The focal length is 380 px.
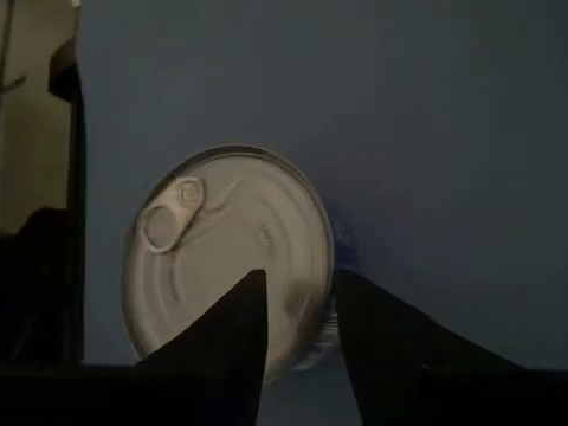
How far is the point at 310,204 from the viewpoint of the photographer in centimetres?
11.6

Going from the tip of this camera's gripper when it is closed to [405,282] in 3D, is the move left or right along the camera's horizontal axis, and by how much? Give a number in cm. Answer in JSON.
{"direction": "right", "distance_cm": 3.5}

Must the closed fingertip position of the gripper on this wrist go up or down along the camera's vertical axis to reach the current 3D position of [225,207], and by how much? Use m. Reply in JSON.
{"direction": "up", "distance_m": 0.022}

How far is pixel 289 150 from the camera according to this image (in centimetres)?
16.2

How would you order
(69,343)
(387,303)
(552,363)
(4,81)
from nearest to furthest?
(387,303), (552,363), (69,343), (4,81)

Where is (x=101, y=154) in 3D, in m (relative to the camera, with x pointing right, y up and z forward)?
(-0.105, 0.034, 0.215)

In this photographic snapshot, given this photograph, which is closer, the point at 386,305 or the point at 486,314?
the point at 386,305

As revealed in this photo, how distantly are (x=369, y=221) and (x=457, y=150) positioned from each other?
1.49 inches

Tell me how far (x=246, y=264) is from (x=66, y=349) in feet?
0.435

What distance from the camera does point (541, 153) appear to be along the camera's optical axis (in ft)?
0.403

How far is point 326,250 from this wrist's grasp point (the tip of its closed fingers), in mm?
11

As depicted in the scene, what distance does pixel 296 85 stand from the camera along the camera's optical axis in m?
0.169

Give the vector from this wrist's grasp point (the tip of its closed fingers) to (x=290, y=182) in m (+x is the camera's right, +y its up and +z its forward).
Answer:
(-0.003, 0.029, 0.012)

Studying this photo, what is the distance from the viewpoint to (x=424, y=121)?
0.141 m

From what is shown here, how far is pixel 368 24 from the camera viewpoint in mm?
161

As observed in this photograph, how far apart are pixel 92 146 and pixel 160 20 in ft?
0.276

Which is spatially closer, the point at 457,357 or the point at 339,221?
the point at 457,357

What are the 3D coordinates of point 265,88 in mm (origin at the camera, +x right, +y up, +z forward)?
(-9, 57, 176)

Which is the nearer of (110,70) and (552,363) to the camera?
(552,363)

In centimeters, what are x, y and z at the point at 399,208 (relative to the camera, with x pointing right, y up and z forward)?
(4.0, 0.1, 13.7)

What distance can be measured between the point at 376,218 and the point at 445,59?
0.064m

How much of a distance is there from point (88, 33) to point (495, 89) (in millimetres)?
252

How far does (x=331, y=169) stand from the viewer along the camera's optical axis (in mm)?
151

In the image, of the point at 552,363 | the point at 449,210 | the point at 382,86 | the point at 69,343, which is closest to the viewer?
the point at 552,363

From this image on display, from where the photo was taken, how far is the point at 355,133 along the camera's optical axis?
0.496 ft

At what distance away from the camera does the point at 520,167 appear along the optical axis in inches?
4.89

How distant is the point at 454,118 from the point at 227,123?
0.318 ft
